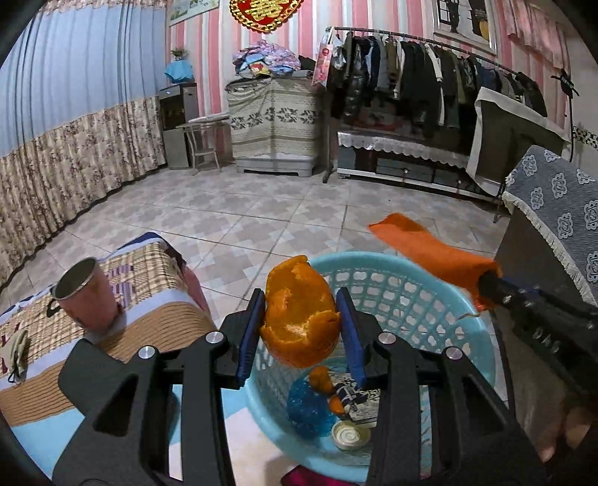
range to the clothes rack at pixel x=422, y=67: 115 cm
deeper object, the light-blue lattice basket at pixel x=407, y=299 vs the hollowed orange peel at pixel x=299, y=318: the light-blue lattice basket
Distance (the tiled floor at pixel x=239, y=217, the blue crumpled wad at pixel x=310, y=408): 123 cm
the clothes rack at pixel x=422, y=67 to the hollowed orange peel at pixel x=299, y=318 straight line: 188 cm
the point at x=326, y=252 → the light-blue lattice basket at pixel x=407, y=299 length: 83 cm
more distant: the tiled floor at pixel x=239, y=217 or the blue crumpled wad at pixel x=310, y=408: the tiled floor
